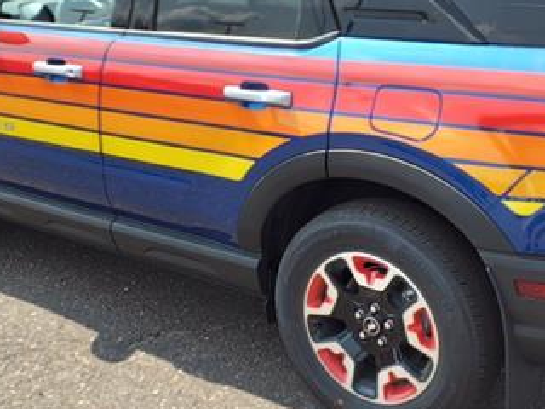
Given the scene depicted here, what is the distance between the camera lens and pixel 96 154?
133 inches

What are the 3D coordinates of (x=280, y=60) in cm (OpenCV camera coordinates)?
(3, -47, 278)

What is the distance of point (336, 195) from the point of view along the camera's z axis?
116 inches

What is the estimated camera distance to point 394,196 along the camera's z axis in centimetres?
274

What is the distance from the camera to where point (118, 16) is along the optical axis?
10.9 ft

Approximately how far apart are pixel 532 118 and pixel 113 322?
6.87 feet

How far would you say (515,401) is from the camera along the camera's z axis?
2.62 meters

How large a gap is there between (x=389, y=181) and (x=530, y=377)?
2.44 feet

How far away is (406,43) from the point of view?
2547mm

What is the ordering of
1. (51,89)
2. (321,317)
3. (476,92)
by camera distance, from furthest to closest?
(51,89), (321,317), (476,92)

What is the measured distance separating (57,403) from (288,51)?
1.49 m

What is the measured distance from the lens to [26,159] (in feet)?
12.0

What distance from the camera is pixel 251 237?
303 centimetres

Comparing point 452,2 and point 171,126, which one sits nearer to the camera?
point 452,2

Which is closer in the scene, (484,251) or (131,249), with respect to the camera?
(484,251)

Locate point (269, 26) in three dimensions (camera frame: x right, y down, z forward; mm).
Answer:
(-9, -607, 2875)

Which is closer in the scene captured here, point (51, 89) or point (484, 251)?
point (484, 251)

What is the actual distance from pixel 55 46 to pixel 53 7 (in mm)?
363

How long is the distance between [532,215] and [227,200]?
110cm

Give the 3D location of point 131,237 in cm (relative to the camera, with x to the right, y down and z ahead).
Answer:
(-55, 13, 338)

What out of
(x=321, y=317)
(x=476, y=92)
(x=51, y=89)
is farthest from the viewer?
(x=51, y=89)

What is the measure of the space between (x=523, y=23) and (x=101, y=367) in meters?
2.03

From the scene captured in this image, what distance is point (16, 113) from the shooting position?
363 centimetres
